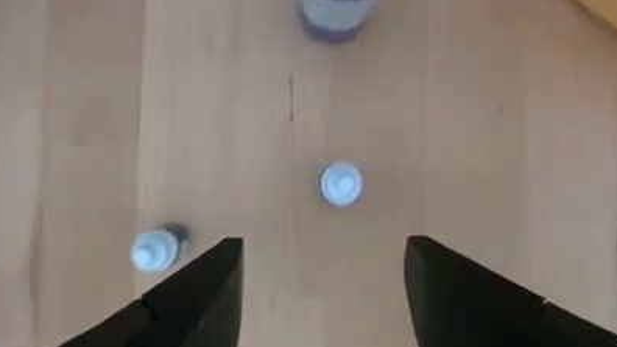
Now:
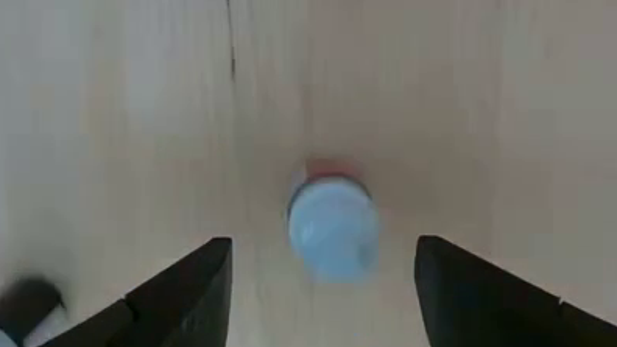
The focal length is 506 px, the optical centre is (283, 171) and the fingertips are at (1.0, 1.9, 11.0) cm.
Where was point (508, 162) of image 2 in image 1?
[433, 172]
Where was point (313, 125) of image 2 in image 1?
[332, 147]
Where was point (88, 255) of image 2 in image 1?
[207, 210]
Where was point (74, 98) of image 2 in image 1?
[208, 127]
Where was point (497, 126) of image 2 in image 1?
[427, 152]
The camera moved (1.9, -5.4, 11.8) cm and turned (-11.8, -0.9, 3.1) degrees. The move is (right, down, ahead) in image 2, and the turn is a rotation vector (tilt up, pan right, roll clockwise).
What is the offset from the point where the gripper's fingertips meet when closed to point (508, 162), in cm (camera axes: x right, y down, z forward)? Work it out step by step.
Same point in image 1: (433, 172)
Lens distortion: small
Without the rotation = (433, 172) rotated by (11.8, 0.9, -3.1) degrees = (442, 57)
Parallax in y = 57 - 162 = -105 px
Pixels from centre = 57 - 171 = -114 px
Depth = (focal length × move down - pixels from centre × move ahead) / parallax = (506 × (-5.4) - (-114) × 11.8) / (-105) = (-2732.4 - (-1345.2)) / (-105) = -1387.2 / (-105) = 13.2 cm
Right of the camera = (x - centre x) × depth / focal length = (508 - 283) × 13.2 / 506 = 5.9 cm
Down from the camera = (y - centre y) × depth / focal length = (162 - 171) × 13.2 / 506 = -0.2 cm
Offset = (right, down, depth) - fingertips = (5.9, -0.2, 13.2) - (1.0, 1.9, 11.0) = (4.9, -2.1, 2.2) cm
Between the fingers? no
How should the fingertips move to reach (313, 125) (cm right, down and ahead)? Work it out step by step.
Same point in image 1: (332, 147)
Lens distortion: small
Without the rotation = (332, 147) rotated by (11.8, 0.9, -3.1) degrees = (337, 37)
Parallax in y = 37 - 125 = -88 px
Pixels from centre = 37 - 171 = -134 px
Depth = (focal length × move down - pixels from centre × move ahead) / parallax = (506 × (-5.4) - (-134) × 11.8) / (-88) = (-2732.4 - (-1581.2)) / (-88) = -1151.2 / (-88) = 13.1 cm
Right of the camera = (x - centre x) × depth / focal length = (313 - 283) × 13.1 / 506 = 0.8 cm
Down from the camera = (y - centre y) × depth / focal length = (125 - 171) × 13.1 / 506 = -1.2 cm
Offset = (right, down, depth) - fingertips = (0.8, -1.2, 13.1) - (1.0, 1.9, 11.0) = (-0.2, -3.1, 2.1) cm
Between the fingers? no
